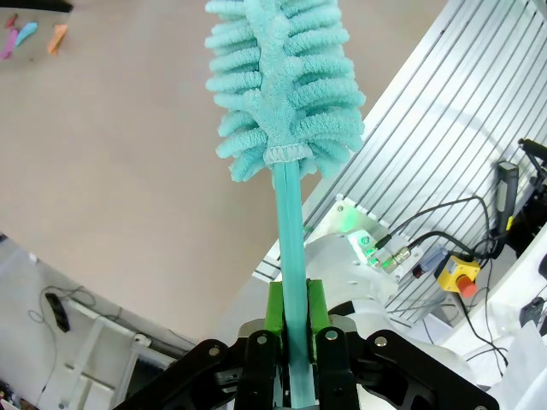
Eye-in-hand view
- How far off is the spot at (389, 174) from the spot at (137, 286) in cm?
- ~47.9 centimetres
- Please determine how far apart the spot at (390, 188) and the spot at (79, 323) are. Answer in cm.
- ~209.7 centimetres
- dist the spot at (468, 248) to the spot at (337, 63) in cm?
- ~66.2 centimetres
